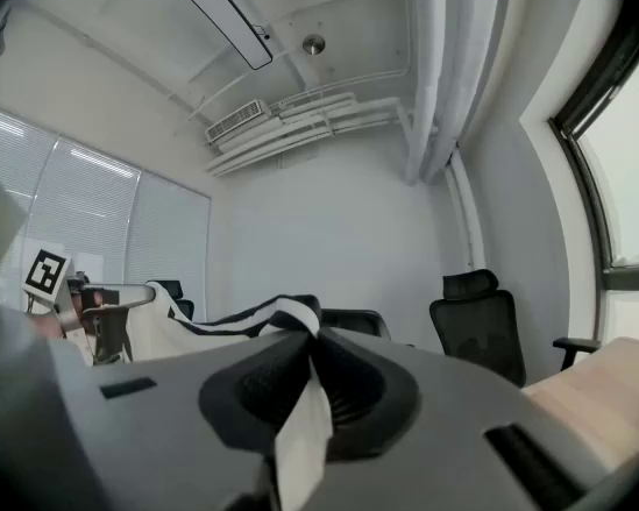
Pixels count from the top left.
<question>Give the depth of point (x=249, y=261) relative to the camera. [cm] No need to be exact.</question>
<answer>238</answer>
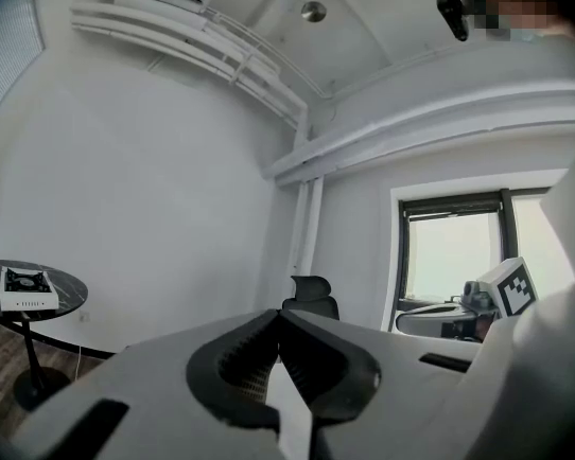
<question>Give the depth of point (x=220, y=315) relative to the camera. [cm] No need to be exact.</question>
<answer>135</answer>
